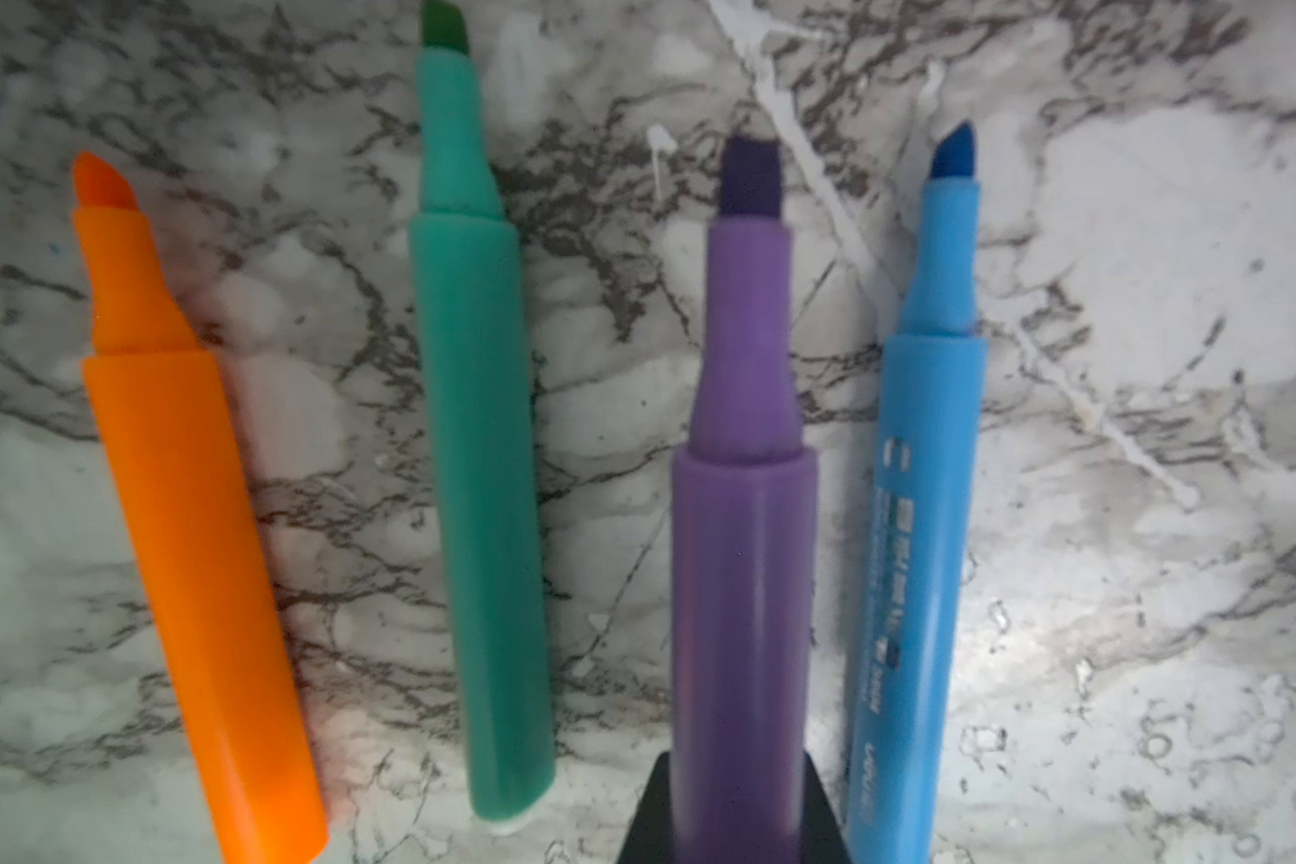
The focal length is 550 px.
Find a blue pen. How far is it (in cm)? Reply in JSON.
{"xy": [934, 354], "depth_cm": 7.8}
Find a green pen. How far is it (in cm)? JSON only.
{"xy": [463, 237], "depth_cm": 7.7}
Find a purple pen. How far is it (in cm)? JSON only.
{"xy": [737, 837], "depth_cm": 5.7}
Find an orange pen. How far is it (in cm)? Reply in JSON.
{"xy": [150, 375], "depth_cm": 8.4}
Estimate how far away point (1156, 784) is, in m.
0.107
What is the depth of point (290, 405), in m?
0.095
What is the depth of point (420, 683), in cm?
10.8
